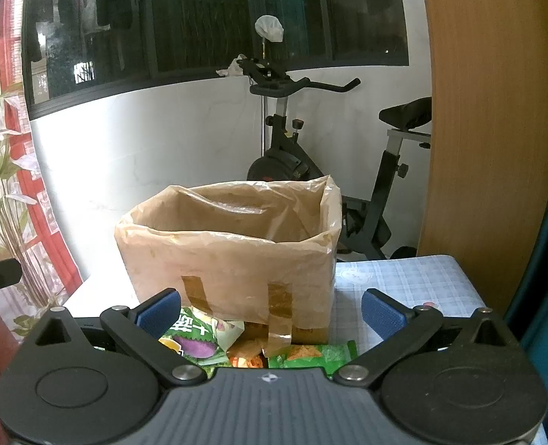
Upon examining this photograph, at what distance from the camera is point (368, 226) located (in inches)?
45.00

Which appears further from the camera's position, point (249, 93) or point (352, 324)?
point (249, 93)

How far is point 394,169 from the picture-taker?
0.958 m

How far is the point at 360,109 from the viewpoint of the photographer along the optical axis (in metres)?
1.220

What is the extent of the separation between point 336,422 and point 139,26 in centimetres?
167.1

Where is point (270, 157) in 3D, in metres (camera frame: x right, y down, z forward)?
(-0.016, -0.329, 1.399)

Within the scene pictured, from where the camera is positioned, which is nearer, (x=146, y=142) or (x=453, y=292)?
(x=453, y=292)

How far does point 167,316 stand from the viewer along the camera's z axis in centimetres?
10.7

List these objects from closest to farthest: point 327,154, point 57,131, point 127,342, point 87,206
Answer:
1. point 127,342
2. point 57,131
3. point 87,206
4. point 327,154

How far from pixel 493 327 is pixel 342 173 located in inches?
56.96

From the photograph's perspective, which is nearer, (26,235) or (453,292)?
(453,292)

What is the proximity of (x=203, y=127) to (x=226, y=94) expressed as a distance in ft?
0.797

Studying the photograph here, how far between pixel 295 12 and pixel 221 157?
1051mm

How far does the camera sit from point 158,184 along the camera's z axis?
1.325 metres

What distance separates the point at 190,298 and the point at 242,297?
7.5 centimetres

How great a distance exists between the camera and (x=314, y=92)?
1371 mm

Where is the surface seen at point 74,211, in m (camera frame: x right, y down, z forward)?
(-0.892, -0.048, 1.038)

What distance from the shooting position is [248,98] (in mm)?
1561

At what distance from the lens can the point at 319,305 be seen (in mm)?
314

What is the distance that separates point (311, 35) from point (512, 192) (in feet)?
4.769

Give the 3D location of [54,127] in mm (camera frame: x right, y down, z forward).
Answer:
(-926, -405, 879)

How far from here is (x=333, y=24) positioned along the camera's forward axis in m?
1.235

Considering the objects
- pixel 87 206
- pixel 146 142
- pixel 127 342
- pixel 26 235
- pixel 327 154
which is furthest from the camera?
pixel 327 154
